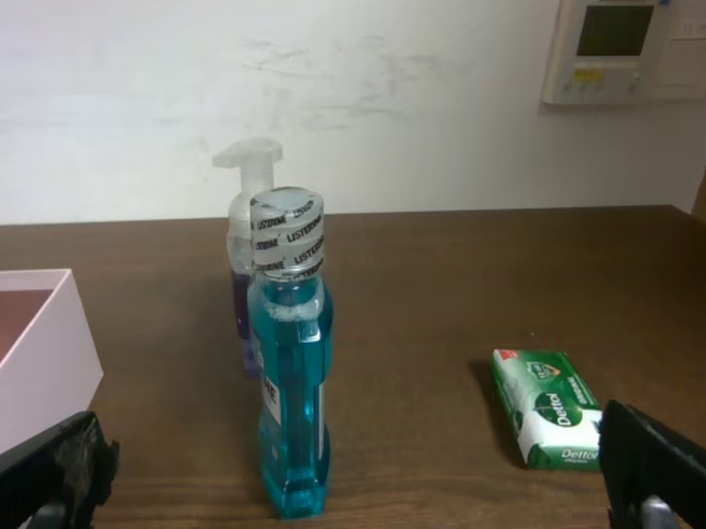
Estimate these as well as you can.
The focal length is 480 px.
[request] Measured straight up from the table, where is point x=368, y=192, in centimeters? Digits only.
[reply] 2.8
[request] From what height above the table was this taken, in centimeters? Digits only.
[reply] 24.8
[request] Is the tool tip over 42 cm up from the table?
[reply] no
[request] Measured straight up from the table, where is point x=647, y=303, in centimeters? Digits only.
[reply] 0.0
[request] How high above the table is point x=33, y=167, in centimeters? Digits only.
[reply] 7.3
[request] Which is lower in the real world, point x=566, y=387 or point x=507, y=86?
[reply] point x=566, y=387
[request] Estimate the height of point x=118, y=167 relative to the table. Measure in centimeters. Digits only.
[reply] 7.1
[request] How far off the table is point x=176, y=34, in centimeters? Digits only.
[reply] 21.9
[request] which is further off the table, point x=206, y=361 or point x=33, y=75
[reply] point x=33, y=75
